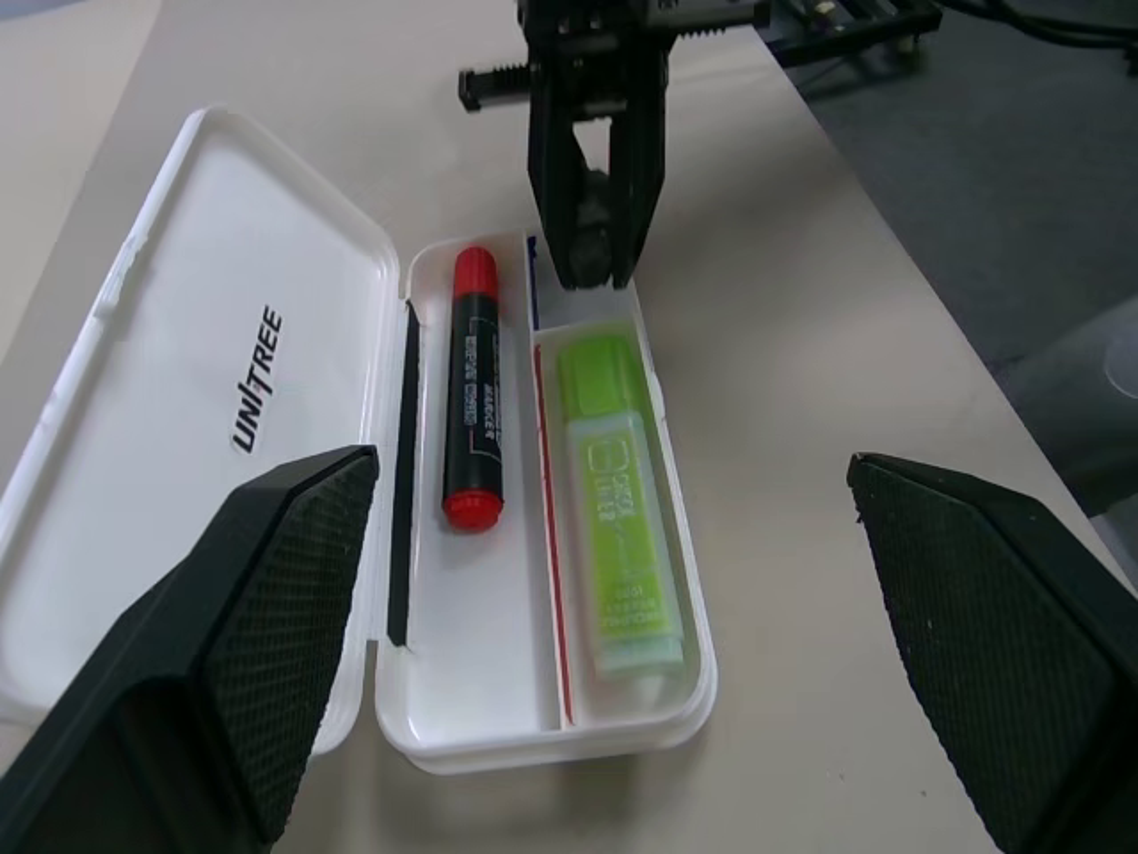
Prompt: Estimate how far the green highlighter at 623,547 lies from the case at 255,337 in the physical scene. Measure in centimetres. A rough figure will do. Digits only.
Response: 12

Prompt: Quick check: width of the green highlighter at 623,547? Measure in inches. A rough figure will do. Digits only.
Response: 1

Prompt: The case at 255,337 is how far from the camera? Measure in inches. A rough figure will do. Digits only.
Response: 7

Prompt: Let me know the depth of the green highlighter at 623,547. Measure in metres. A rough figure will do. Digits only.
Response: 0.21

